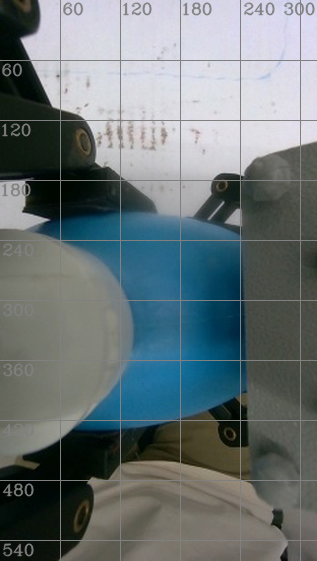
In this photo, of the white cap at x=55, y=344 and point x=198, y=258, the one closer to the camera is the white cap at x=55, y=344.
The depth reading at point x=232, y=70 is 293 mm.
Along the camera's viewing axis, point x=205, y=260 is 74 mm out.
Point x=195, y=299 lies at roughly 70 mm from the camera.
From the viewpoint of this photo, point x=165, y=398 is 74 mm away.
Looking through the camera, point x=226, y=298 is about 73 mm away.
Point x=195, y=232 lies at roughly 80 mm from the camera.
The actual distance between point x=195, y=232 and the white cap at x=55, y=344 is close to 49 mm.
